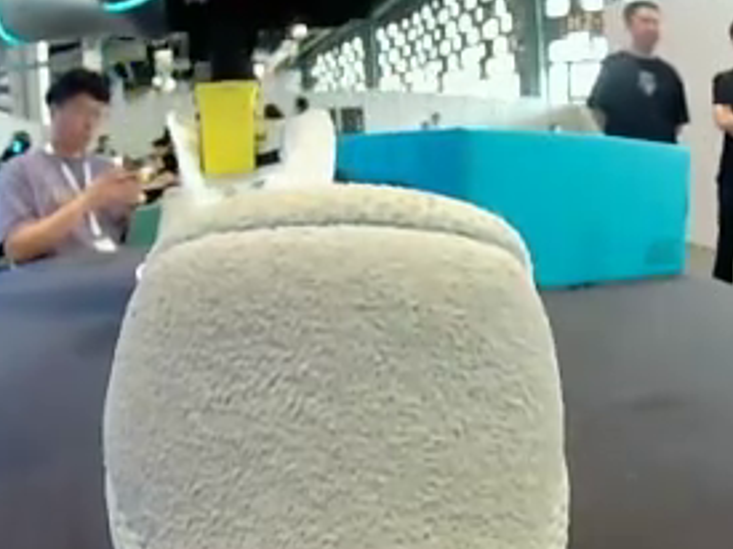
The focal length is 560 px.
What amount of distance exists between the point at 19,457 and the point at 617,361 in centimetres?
34.4

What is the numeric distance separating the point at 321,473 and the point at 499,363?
0.080ft

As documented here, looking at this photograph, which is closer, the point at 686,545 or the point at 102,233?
the point at 686,545

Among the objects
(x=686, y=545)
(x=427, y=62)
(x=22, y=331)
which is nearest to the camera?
(x=686, y=545)

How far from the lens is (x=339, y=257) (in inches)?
2.54

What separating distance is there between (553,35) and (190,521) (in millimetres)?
6206

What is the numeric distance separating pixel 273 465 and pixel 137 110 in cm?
670.7

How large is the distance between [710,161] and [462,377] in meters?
5.02

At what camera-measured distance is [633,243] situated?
513mm

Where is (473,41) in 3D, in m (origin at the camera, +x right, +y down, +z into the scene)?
(1.223, -2.755, 6.068)

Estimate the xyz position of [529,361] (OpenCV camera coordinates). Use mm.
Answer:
(20, 10, 66)

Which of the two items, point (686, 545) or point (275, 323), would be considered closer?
point (275, 323)

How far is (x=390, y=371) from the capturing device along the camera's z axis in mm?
61

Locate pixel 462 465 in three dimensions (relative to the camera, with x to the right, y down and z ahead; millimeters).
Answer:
(11, 21, 60)

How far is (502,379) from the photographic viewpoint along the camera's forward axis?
6.4cm

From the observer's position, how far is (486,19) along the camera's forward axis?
5883 mm

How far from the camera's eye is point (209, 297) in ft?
0.21

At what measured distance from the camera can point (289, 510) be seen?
5.6 centimetres

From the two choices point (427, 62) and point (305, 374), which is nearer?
point (305, 374)

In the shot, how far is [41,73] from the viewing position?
5.15 meters

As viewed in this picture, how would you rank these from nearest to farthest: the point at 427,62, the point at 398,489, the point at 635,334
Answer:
1. the point at 398,489
2. the point at 635,334
3. the point at 427,62

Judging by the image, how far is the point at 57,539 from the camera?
17.0 centimetres
